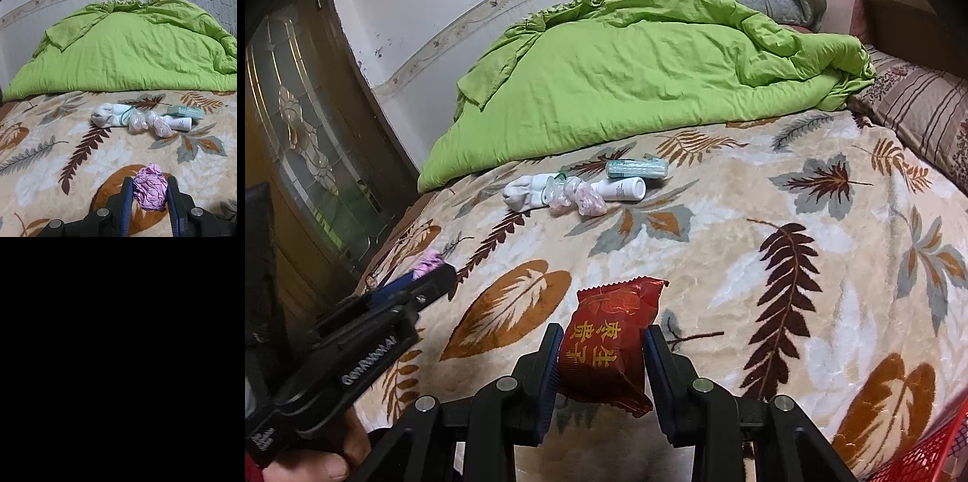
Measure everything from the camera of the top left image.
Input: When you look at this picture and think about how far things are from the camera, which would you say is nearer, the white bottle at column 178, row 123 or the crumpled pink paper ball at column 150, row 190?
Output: crumpled pink paper ball
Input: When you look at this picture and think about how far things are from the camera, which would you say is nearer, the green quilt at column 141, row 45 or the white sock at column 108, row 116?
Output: white sock
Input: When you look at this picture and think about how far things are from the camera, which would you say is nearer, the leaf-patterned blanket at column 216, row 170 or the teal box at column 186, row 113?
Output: leaf-patterned blanket
